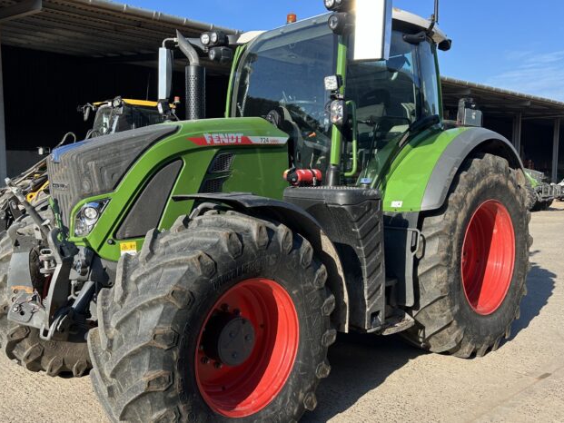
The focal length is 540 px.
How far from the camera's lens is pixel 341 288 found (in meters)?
3.11

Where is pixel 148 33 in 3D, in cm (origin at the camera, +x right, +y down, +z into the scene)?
(-351, -469, 1425)

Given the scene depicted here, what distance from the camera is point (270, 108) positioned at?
3.96 m

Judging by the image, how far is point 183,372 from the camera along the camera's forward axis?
241cm

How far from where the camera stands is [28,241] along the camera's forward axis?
3264 millimetres

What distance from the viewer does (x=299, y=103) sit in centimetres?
385

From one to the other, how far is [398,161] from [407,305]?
109 centimetres

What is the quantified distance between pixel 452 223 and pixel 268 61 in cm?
179

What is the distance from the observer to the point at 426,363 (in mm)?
4041

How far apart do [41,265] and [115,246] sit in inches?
23.4

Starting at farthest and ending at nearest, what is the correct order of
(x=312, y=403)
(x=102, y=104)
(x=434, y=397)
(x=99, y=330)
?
(x=102, y=104) → (x=434, y=397) → (x=312, y=403) → (x=99, y=330)

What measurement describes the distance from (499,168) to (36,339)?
3.59 meters

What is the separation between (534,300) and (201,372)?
14.9 feet

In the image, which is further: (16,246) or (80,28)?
(80,28)

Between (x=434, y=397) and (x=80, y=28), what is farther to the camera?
(x=80, y=28)

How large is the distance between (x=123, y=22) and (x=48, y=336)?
11.9 m

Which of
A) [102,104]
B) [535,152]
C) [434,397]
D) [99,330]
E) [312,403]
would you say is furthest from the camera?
[535,152]

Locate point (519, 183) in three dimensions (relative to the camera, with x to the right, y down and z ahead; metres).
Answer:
(2.04, -0.24, 4.70)

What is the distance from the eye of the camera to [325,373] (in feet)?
9.69

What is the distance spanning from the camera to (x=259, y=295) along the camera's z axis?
2.97 metres

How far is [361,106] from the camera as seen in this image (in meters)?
3.94

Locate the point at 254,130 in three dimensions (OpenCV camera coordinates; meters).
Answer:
(-0.17, -0.52, 3.45)
